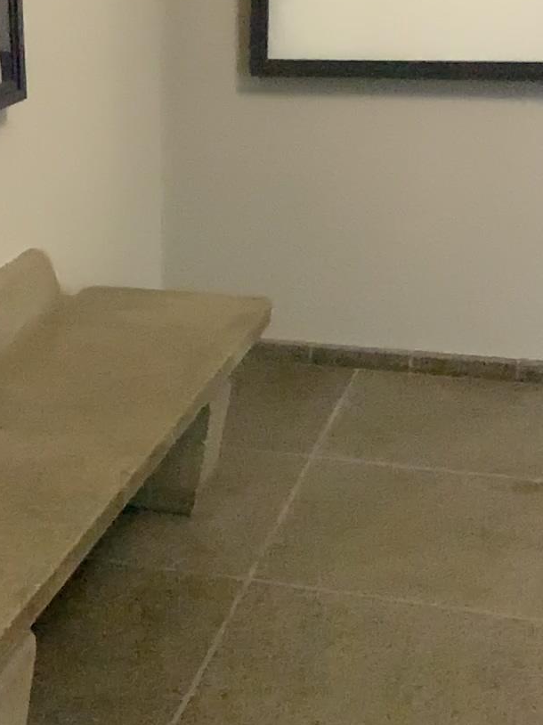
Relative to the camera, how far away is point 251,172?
4.24 meters

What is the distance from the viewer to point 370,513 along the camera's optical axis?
3402 mm

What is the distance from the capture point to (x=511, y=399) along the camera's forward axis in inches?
161

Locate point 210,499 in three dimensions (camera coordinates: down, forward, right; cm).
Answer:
(33, 345, -15)

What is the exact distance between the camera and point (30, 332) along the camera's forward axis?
10.6ft

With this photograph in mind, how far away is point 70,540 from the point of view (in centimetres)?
229

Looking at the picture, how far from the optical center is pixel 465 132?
4075mm

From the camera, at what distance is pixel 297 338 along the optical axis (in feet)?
14.3

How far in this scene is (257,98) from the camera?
4.16 m

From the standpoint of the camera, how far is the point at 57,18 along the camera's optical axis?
3.43 meters
